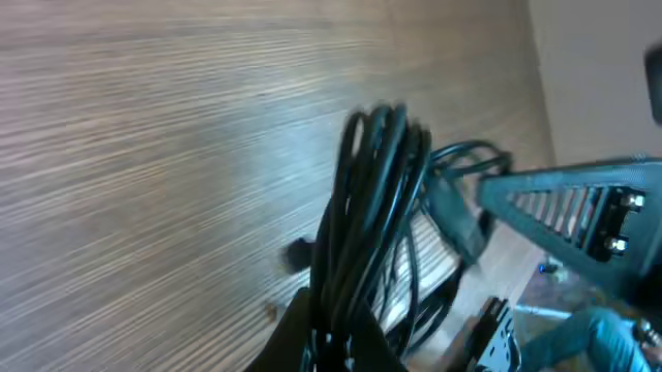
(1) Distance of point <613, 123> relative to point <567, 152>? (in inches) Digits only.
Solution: 3.7
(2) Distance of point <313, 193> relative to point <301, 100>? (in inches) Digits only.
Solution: 3.0
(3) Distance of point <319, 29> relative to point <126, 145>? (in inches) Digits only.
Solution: 7.2
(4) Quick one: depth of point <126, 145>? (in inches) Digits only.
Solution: 7.4
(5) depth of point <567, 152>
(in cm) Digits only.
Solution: 70.6
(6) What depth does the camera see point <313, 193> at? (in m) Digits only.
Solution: 0.274
